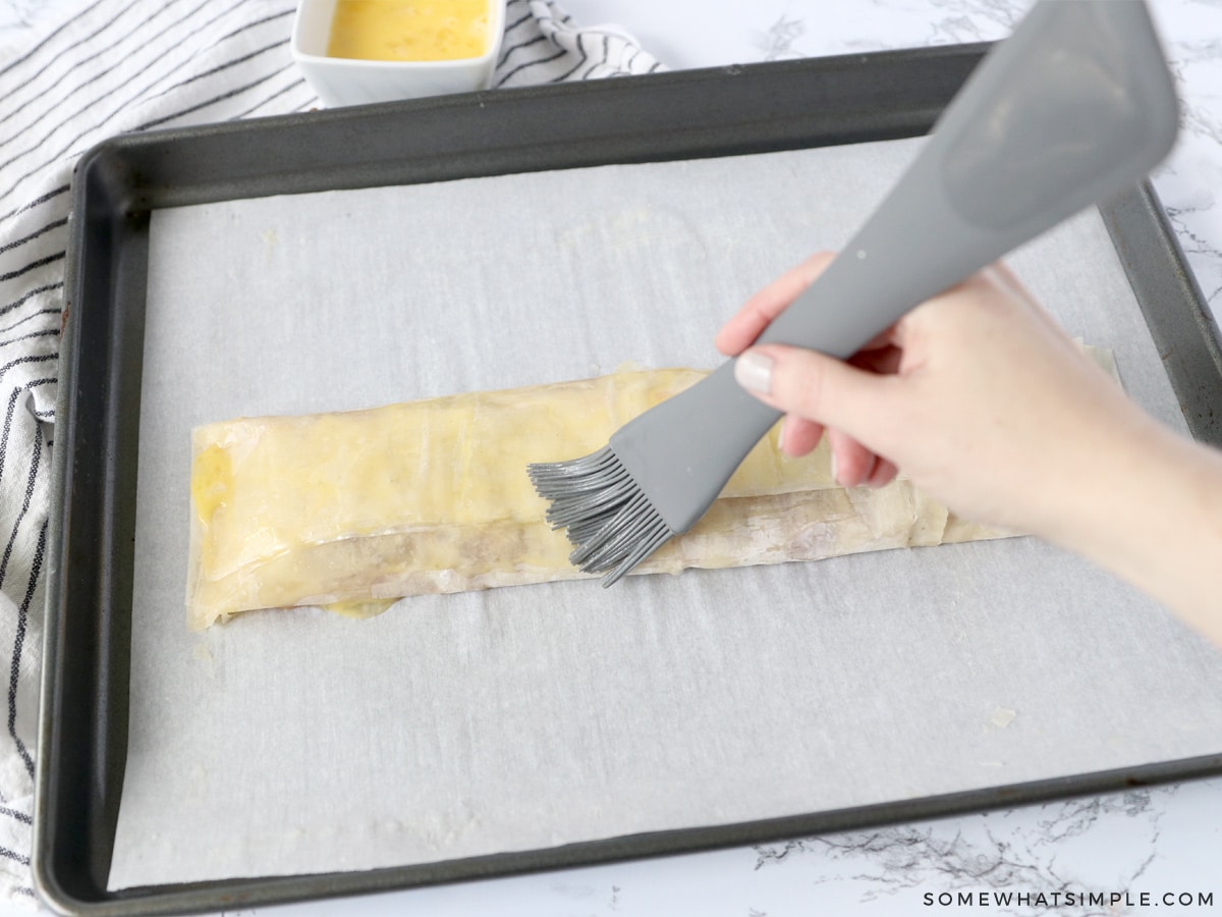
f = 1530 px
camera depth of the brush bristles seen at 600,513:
21.0 inches
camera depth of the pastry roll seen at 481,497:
21.7 inches
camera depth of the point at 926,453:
17.5 inches
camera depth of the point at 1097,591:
21.5 inches
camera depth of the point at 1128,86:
14.4 inches
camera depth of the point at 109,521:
21.9 inches
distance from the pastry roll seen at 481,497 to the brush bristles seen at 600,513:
1.8 inches
